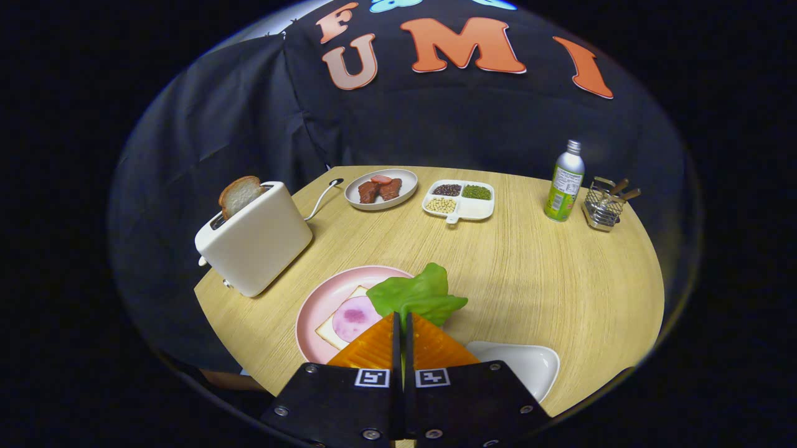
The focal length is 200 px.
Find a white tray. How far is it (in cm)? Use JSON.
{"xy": [474, 209], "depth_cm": 39.9}
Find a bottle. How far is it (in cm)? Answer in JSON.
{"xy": [568, 170], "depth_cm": 25.0}
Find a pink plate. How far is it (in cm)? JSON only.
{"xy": [330, 293], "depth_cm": 28.2}
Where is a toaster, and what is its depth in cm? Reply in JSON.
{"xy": [250, 244], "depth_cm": 27.5}
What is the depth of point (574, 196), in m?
0.28
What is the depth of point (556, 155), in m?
0.46
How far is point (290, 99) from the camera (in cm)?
72.7
